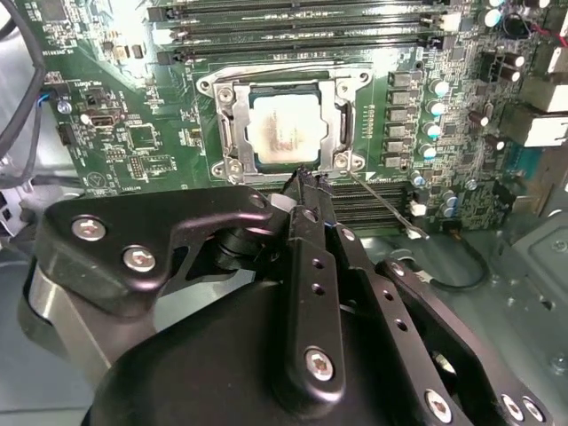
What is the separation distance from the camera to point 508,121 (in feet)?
0.70

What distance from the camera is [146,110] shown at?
21.4 cm

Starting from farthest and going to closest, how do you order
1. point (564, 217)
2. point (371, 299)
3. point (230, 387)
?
1. point (564, 217)
2. point (371, 299)
3. point (230, 387)

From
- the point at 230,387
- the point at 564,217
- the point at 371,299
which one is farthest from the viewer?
the point at 564,217

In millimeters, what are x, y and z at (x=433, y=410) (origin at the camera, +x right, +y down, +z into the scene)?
(27, 36, 63)

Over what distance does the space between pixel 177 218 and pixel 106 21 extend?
0.16m

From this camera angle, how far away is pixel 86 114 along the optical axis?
0.21 metres

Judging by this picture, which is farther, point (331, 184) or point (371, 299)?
point (331, 184)

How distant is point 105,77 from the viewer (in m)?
0.20

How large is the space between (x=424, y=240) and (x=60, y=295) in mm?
249

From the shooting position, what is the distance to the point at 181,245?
0.09m

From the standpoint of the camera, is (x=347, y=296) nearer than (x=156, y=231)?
No

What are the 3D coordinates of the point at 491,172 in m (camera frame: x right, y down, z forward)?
(0.145, -0.027, 0.242)

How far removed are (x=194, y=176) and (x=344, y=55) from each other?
0.399 ft

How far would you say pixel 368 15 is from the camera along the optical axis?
0.19 meters

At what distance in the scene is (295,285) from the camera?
0.08 meters

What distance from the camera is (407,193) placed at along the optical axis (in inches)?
9.32

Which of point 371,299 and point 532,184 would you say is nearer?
point 371,299

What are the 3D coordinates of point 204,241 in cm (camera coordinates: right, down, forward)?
(-2.1, 0.8, 9.7)

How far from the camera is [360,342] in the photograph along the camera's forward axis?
3.22 inches

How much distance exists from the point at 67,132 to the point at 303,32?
15.5cm

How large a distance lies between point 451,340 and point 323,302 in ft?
0.14

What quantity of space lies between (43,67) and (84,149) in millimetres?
55
